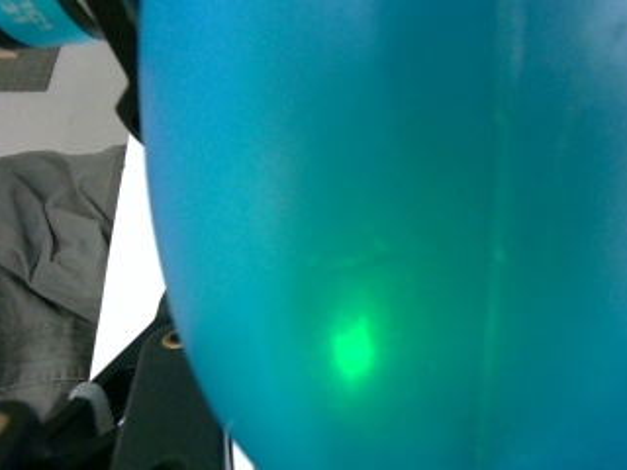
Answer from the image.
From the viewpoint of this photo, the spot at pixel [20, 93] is 1.45 m away.
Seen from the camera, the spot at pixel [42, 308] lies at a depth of 0.35 m.
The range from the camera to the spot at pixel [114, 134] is 1.32 m.
